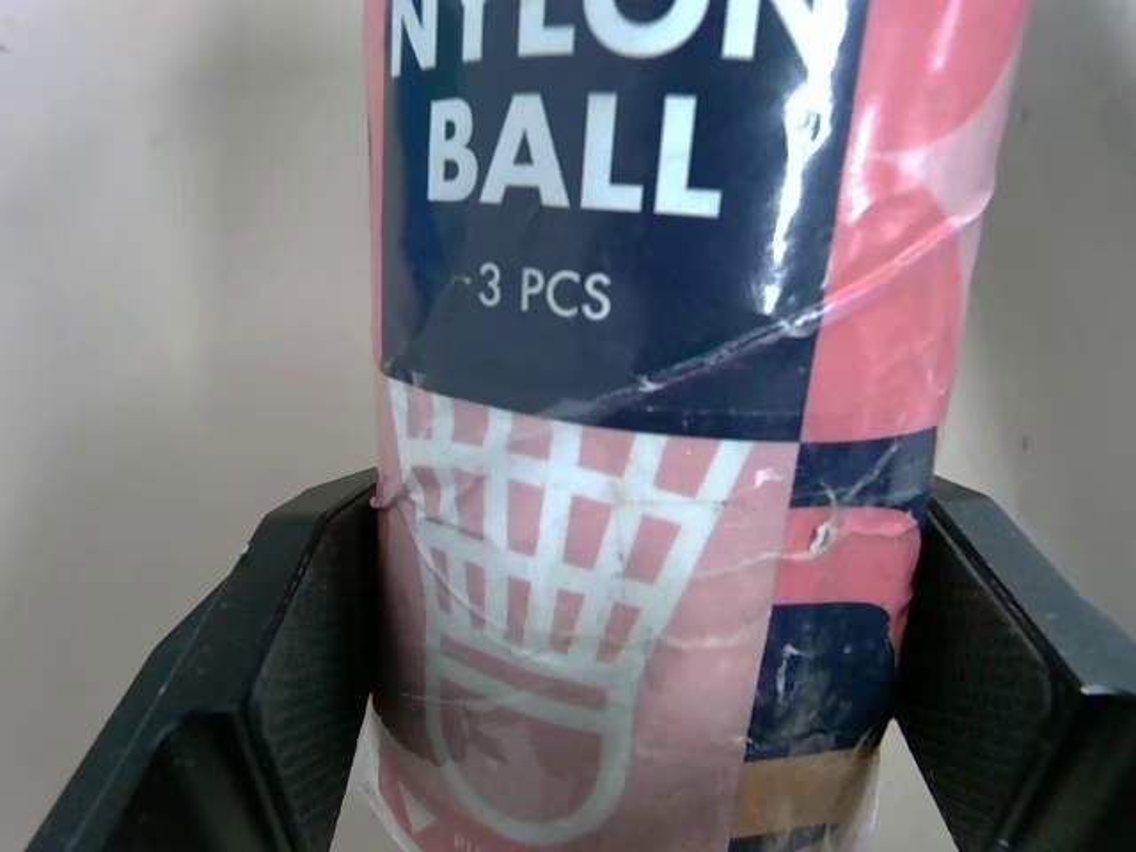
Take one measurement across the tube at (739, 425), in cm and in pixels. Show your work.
Physical size ≈ 5.3 cm
Edge pixels: (382, 422), (935, 428)
Size in the image = sqrt((935 - 382)^2 + (428 - 422)^2) = 553 px
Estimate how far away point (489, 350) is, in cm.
6.2
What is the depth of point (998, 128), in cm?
6.3
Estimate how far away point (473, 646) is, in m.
0.066
